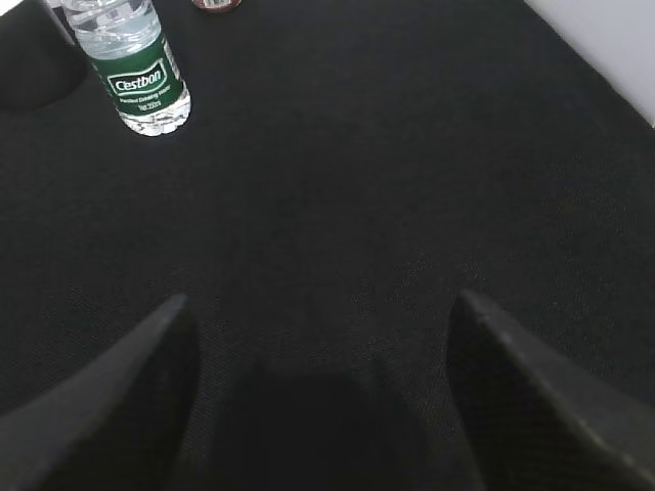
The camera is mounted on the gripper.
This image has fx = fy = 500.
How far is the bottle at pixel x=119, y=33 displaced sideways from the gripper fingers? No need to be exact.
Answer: left: 13 centimetres
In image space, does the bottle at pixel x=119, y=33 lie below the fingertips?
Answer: no
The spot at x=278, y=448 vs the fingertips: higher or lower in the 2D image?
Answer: lower
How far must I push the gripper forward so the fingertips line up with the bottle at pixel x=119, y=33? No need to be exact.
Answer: approx. 27 centimetres
